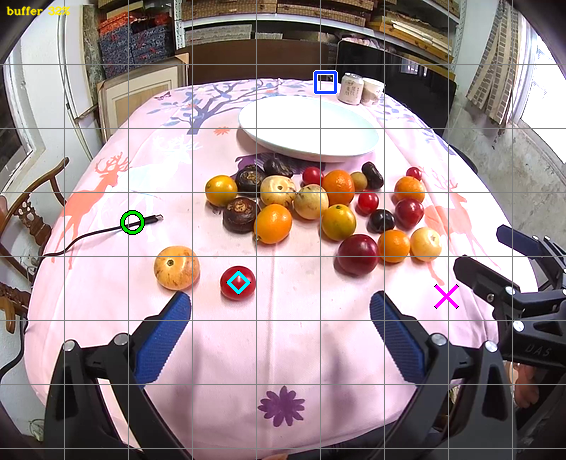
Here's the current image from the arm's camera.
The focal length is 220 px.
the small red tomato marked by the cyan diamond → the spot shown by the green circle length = 17.0cm
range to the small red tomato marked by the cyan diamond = 17.3cm
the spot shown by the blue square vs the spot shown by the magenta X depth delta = 47.1cm
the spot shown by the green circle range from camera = 22.9cm
